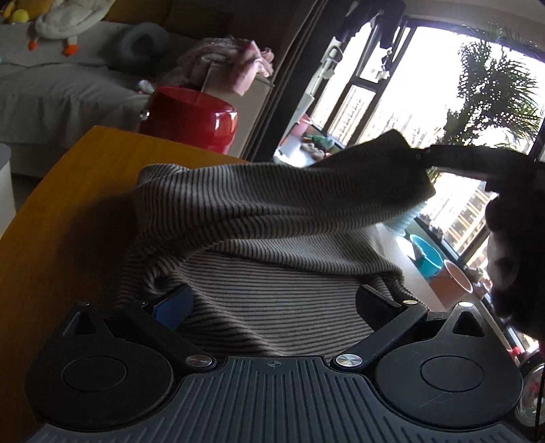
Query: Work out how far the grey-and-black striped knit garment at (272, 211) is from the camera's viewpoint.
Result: 0.180 metres
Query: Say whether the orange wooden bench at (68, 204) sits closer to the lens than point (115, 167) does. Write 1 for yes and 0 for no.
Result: 1
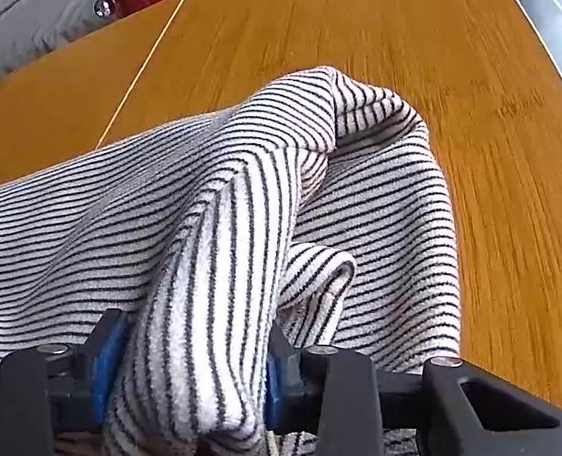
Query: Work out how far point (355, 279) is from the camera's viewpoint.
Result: 0.149 metres
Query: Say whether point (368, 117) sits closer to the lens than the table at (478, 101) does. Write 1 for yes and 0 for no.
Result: 1
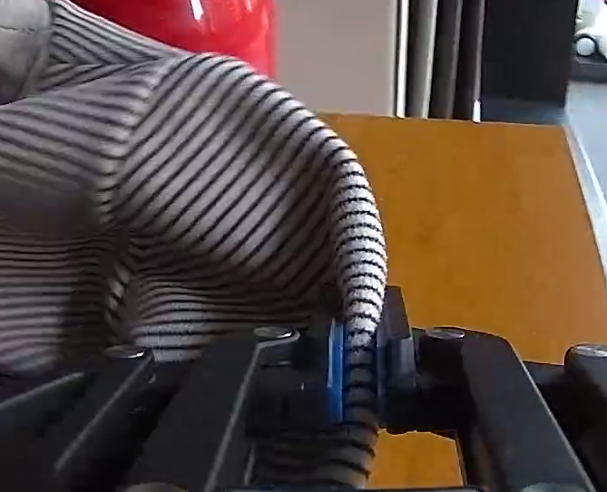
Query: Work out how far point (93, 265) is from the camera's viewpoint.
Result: 0.163 metres
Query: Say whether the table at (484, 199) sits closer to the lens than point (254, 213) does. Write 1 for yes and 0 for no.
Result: 0
